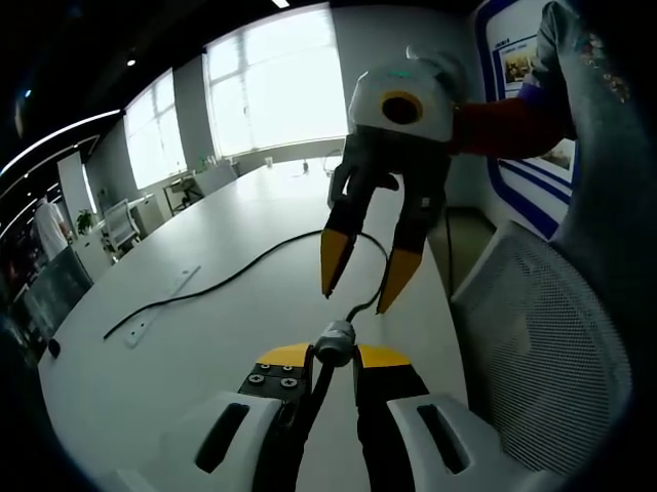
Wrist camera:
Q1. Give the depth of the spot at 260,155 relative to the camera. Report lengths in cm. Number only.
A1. 251.5

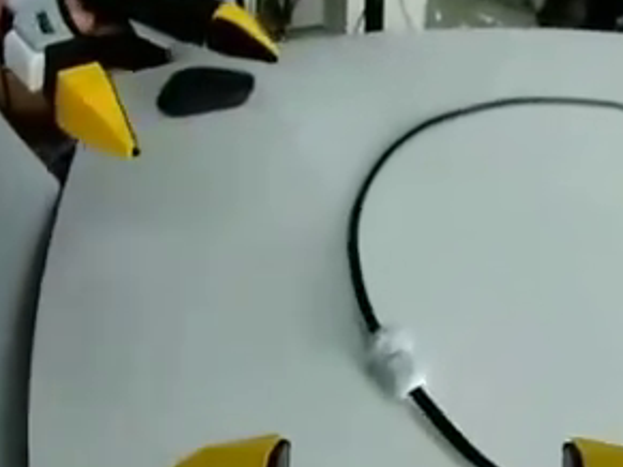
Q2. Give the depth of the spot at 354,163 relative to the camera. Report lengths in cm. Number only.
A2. 34.1

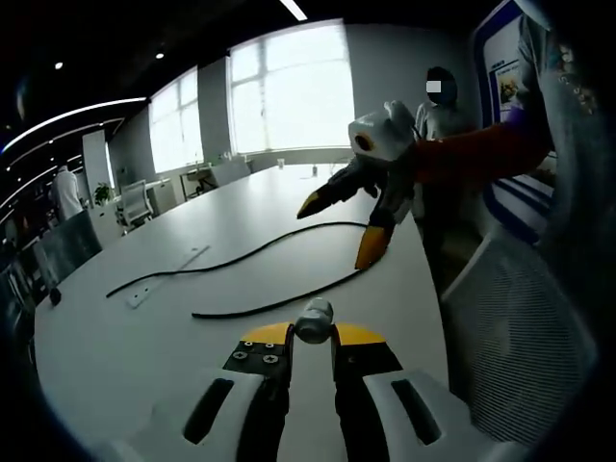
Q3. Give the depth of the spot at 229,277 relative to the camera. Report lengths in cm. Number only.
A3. 40.5

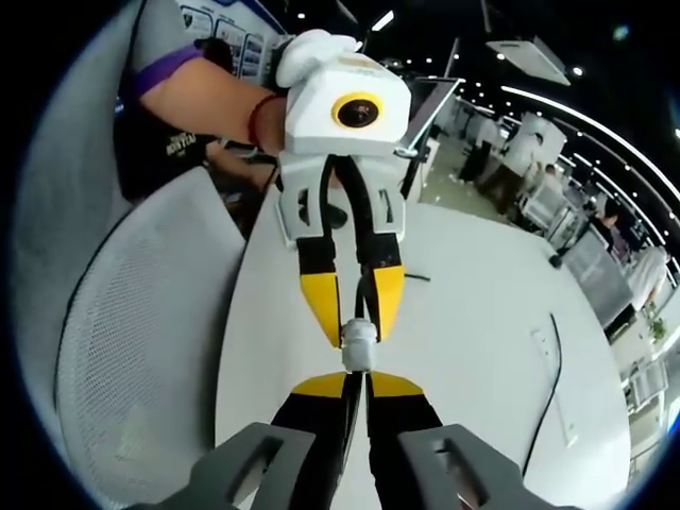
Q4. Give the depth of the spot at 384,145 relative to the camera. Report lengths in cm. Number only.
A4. 13.4

